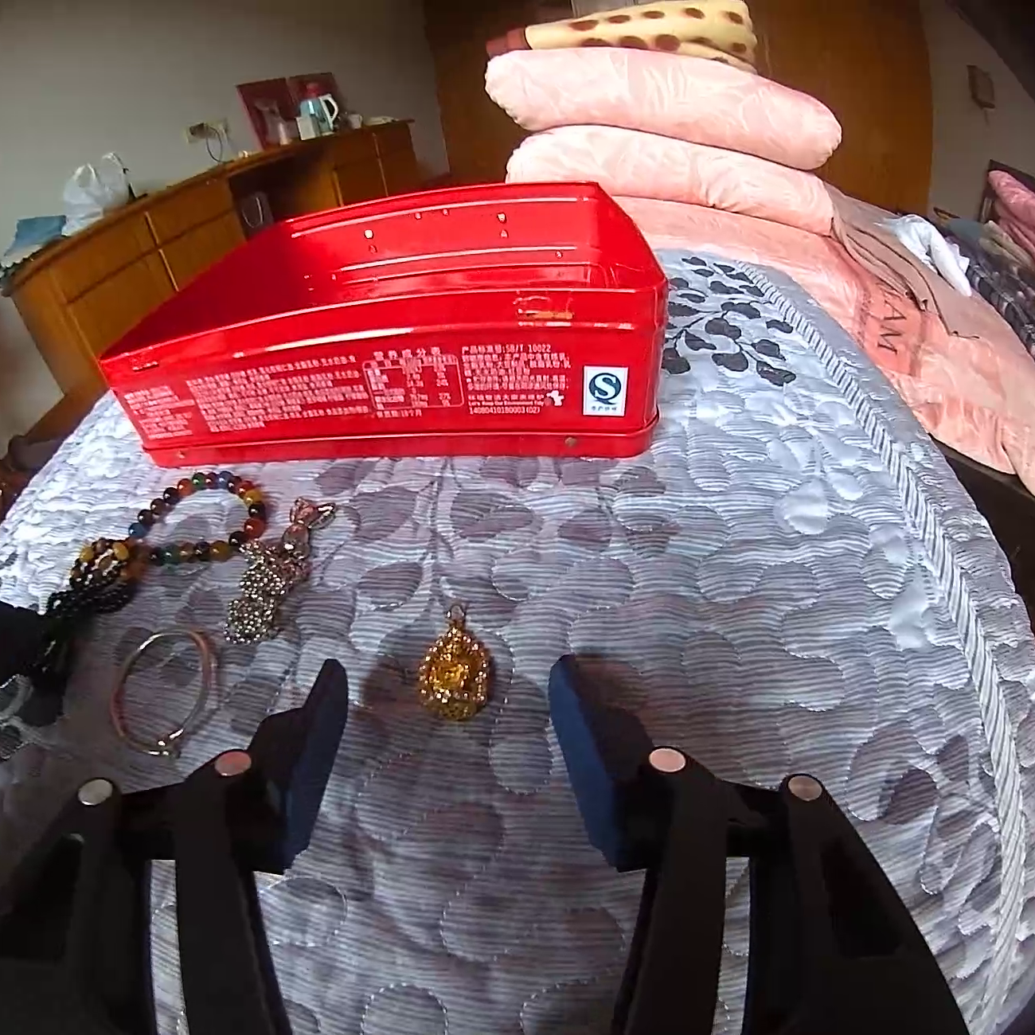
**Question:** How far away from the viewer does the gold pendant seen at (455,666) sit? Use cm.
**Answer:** About 13.0 cm.

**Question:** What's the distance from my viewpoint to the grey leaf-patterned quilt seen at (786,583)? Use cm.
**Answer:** About 13.0 cm.

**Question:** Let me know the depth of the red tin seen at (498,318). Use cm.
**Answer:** About 14.3 cm.

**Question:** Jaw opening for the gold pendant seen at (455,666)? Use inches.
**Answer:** About 0.7 in.

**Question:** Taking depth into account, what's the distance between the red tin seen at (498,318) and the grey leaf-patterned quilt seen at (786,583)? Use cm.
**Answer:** About 12.6 cm.

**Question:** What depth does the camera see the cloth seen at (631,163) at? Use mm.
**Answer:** About 630 mm.

